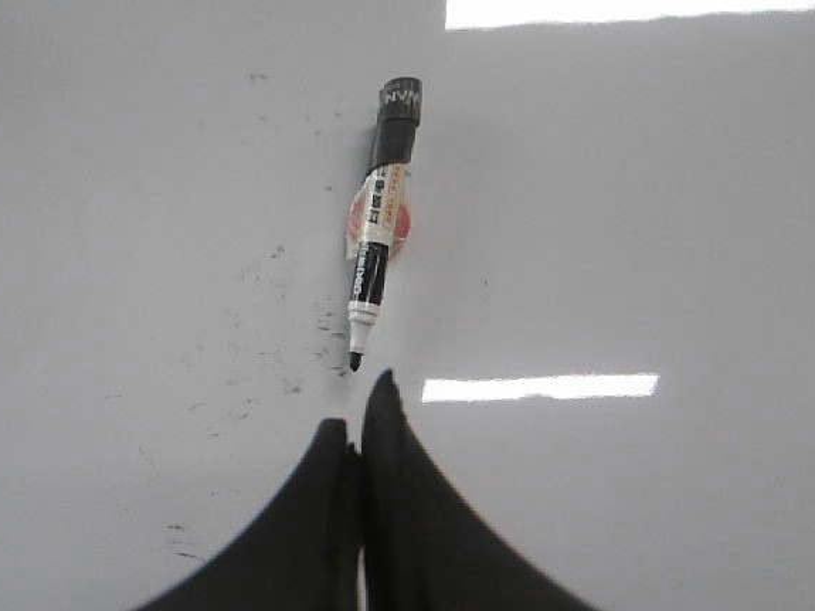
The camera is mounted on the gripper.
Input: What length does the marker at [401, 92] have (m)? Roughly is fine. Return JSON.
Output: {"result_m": 0.14}
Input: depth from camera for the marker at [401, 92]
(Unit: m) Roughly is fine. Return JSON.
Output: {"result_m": 0.33}
